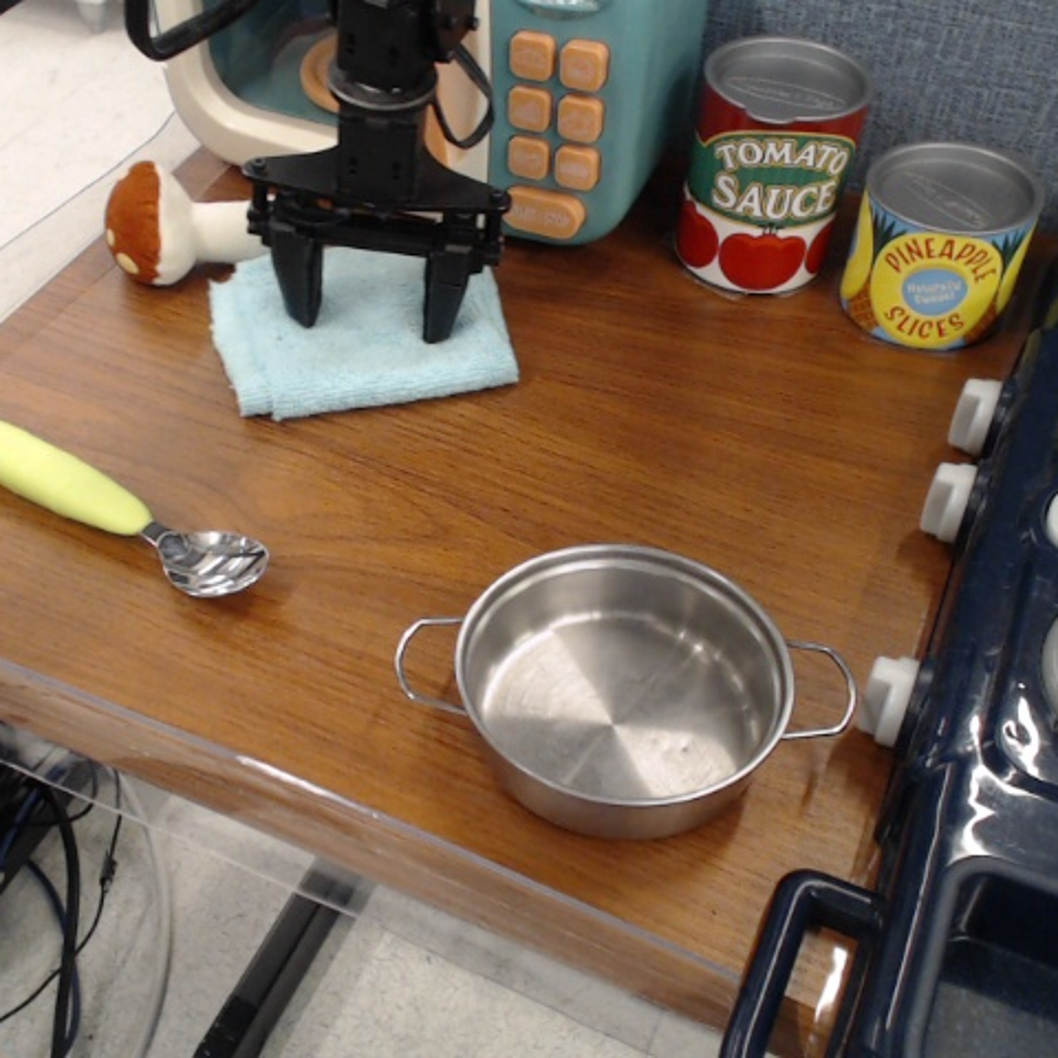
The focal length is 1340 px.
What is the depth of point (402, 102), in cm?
47.4
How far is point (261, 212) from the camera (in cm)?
53.0
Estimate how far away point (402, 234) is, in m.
0.530
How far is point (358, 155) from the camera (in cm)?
49.9
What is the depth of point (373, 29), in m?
0.463
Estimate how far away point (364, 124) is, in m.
0.489
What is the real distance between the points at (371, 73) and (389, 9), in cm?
2.6
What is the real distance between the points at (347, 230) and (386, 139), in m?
0.049
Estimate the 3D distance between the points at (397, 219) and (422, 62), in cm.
7.2
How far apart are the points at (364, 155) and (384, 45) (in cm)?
4.5
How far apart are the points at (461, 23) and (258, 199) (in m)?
0.106
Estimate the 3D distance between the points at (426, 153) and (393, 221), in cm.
3.1
